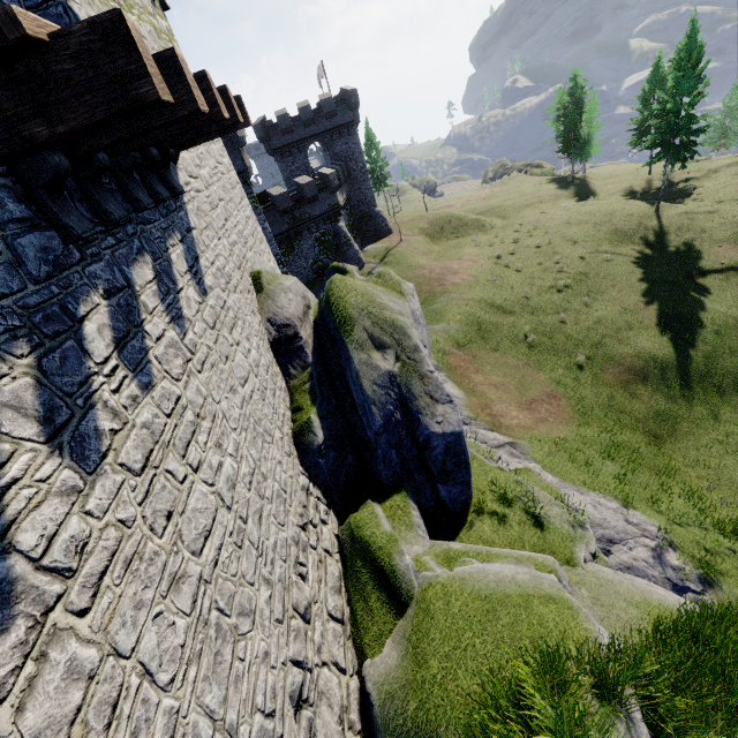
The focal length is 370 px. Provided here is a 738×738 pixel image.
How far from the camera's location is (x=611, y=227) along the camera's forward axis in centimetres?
3741

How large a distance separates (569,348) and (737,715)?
931 inches

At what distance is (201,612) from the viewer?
3.97 meters

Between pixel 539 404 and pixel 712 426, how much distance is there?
1024 cm

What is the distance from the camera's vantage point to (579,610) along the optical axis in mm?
6246

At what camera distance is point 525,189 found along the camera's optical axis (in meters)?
52.5

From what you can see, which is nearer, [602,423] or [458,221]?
[602,423]

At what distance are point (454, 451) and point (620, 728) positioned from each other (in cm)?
654

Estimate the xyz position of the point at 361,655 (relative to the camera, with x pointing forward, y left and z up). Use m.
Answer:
(6.83, 0.14, -5.31)

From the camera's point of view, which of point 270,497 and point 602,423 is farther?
point 602,423

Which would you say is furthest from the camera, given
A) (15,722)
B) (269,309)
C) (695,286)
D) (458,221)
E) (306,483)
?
(458,221)

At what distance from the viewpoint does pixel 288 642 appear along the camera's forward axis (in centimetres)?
562

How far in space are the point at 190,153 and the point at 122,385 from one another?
7554 mm

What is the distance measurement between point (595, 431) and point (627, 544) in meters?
8.29

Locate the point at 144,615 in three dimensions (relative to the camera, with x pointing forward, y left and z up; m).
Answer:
(3.26, 1.98, -2.17)

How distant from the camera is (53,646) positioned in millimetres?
2473

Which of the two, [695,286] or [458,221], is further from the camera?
[458,221]

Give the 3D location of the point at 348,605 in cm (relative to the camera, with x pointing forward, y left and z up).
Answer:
(753, 41, -483)

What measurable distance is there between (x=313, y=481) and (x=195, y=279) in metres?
5.50

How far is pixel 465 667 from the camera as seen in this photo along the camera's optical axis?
5570 millimetres

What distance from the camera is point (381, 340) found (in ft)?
34.6

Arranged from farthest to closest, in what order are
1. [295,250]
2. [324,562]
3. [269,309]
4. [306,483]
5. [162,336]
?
[295,250] > [269,309] > [306,483] > [324,562] > [162,336]

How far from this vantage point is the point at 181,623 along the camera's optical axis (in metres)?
3.65
